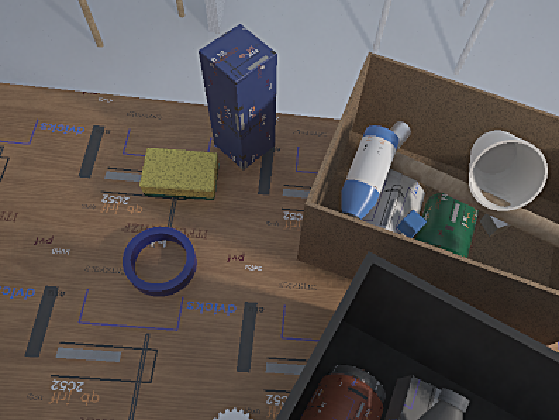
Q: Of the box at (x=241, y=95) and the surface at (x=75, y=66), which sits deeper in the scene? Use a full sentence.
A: Between the box at (x=241, y=95) and the surface at (x=75, y=66), the greater distance from the camera belongs to the surface at (x=75, y=66).
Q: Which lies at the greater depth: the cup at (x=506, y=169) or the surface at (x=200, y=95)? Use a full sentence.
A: Of the two, the cup at (x=506, y=169) and the surface at (x=200, y=95), the farther is the surface at (x=200, y=95).
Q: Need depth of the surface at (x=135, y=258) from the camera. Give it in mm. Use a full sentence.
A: Looking through the camera, the surface at (x=135, y=258) is about 695 mm away.
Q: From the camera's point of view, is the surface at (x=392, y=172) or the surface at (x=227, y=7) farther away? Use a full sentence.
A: Depth comparison of the surface at (x=227, y=7) and the surface at (x=392, y=172): the farther is the surface at (x=227, y=7).
